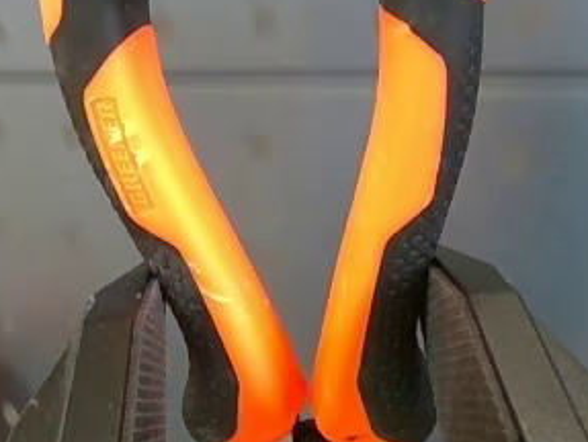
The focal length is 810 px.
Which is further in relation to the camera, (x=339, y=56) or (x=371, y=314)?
(x=339, y=56)

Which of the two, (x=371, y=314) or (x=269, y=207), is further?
(x=269, y=207)

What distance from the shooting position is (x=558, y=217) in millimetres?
172

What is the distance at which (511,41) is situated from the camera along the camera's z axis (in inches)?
6.73

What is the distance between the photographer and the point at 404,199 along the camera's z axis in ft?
0.336

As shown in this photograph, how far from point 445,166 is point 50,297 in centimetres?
16.6

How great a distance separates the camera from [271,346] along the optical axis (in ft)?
0.351

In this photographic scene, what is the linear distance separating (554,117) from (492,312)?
0.086 meters

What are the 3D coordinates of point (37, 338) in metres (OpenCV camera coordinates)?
(-0.078, 0.036, 0.241)

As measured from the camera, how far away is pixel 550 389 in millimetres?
84

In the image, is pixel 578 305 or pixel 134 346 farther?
pixel 578 305

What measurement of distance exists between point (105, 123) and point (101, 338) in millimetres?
27

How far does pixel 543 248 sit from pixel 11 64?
156 mm

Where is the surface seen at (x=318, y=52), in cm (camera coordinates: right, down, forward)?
(0.5, -3.9, 18.8)

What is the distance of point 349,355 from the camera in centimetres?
10.9

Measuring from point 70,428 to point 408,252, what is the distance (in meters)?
0.048

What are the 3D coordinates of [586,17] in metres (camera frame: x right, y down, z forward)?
(0.058, -0.041, 0.164)

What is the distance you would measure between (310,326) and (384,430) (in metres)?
0.086

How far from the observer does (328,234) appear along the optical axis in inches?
7.57

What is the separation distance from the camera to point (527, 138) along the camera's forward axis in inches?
6.78

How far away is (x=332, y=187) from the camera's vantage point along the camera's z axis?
19.0 centimetres
